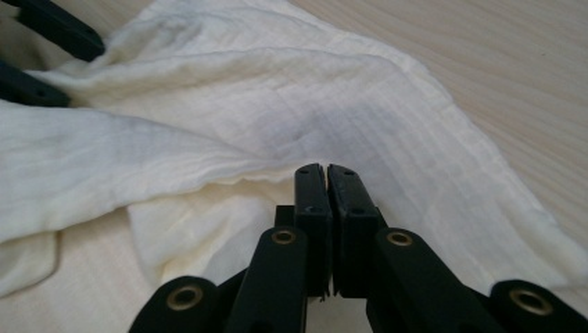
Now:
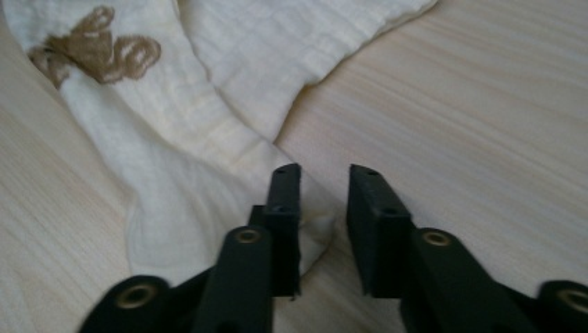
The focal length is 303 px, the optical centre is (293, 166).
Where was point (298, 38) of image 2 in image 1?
hidden
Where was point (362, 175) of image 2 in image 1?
on the gripper
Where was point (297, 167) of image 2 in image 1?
on the gripper
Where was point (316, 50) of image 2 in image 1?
hidden
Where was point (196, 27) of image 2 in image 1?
hidden
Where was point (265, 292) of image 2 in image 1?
on the gripper
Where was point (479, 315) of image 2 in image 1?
on the gripper
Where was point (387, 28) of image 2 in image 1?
hidden
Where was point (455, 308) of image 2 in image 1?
on the gripper
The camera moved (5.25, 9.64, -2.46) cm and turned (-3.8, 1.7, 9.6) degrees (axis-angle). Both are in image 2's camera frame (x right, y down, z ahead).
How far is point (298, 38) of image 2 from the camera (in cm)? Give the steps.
Match in image 1: hidden, so can't triangulate
Depth by eye: about 15.4 cm
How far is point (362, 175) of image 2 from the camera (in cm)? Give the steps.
Match in image 1: it moves with the camera, so can't triangulate
Depth by eye: about 8.9 cm
